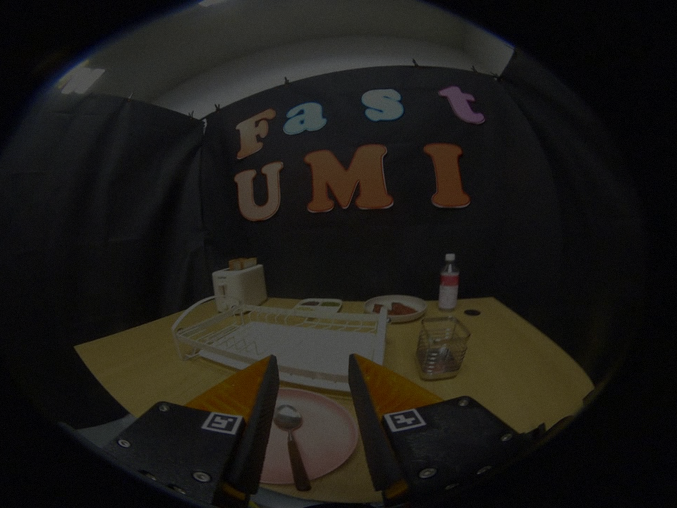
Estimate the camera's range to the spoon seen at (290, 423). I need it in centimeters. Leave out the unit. 19.5
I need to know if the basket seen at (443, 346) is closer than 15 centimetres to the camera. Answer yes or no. no
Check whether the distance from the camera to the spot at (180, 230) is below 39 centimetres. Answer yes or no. no
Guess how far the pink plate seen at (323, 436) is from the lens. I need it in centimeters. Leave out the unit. 18.1
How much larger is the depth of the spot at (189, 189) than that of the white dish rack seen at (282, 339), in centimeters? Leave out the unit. 51.6
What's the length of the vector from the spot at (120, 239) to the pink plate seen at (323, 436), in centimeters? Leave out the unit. 108.0
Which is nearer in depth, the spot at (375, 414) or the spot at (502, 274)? spot at (375, 414)
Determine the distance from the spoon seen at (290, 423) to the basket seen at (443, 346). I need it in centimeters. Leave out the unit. 23.5
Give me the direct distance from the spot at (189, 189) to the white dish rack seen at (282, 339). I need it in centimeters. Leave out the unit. 104.1
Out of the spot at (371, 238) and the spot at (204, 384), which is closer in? spot at (204, 384)
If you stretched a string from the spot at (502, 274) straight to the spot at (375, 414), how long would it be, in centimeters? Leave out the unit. 87.5
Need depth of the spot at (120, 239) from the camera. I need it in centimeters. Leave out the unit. 65.8
